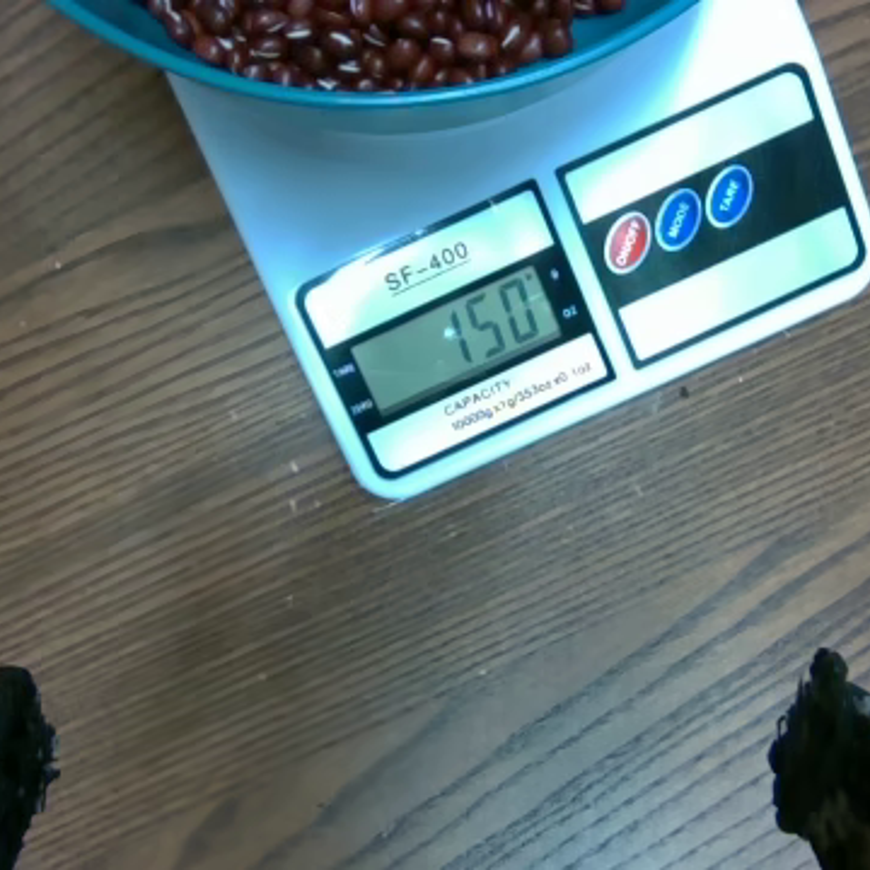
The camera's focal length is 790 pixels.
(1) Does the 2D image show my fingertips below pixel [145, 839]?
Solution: no
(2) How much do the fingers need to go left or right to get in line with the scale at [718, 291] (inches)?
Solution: 3.0 in to the right
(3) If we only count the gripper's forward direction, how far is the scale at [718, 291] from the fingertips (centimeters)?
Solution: 13.2 cm
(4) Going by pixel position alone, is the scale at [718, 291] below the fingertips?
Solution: no
